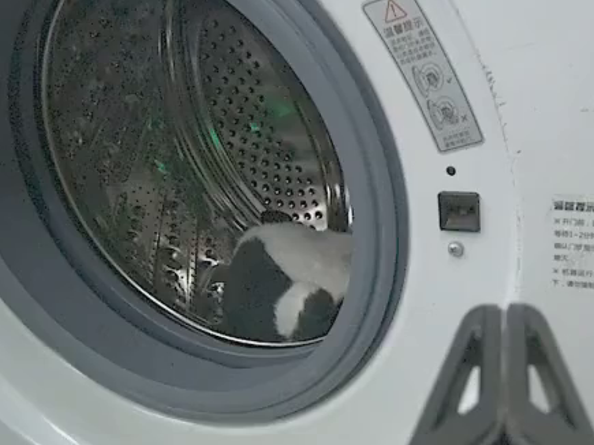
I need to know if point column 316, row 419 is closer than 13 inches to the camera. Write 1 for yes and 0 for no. 0
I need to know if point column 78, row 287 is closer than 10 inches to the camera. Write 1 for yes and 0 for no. 0
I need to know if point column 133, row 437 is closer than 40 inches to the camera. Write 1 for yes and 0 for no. 1
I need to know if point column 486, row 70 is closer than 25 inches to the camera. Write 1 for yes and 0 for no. 1
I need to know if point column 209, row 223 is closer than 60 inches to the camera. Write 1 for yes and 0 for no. 1
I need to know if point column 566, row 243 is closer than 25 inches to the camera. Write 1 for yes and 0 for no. 1
